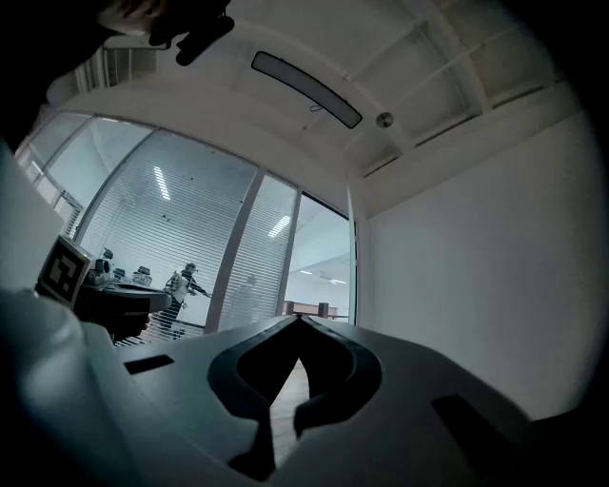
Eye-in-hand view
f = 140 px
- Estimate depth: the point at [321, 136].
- ~2.04 m
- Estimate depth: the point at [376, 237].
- ~1.87 m
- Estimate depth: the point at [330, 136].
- ~2.03 m
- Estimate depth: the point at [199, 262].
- ~0.81 m
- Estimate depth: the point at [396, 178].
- ~1.99 m
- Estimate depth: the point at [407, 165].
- ~1.84 m
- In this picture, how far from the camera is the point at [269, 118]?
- ~1.61 m
